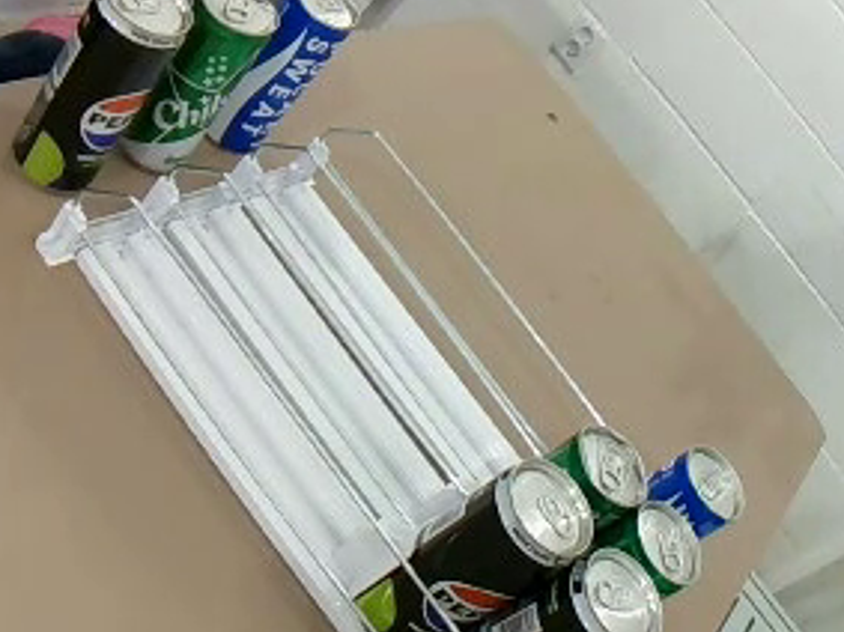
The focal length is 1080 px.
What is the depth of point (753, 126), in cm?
201.7
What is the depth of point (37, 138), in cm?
58.5
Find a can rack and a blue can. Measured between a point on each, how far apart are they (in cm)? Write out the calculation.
Can rack: at (296, 353), depth: about 66.6 cm
Blue can: at (699, 484), depth: about 63.4 cm
Difference across the image: about 25.7 cm
Depth difference = 66.6 - 63.4 = 3.2 cm
Distance = sqrt(difference across the image^2 + depth difference^2) = sqrt(25.7^2 + 3.2^2) = 25.9 cm
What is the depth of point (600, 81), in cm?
213.3
